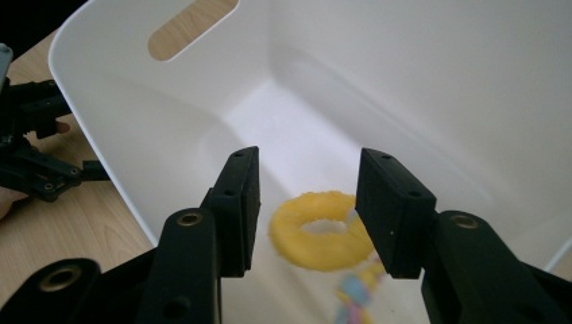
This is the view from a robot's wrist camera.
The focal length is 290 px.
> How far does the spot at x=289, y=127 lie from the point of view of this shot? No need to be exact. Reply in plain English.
It's about 28 centimetres away.
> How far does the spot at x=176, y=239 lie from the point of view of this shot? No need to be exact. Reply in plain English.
It's about 6 centimetres away.
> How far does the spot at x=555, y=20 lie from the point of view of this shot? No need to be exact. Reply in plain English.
It's about 13 centimetres away.
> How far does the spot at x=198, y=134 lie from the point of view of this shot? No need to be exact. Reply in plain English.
It's about 28 centimetres away.
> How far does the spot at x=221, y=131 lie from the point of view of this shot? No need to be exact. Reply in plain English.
It's about 29 centimetres away.
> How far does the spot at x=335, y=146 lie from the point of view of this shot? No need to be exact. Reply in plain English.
It's about 26 centimetres away.
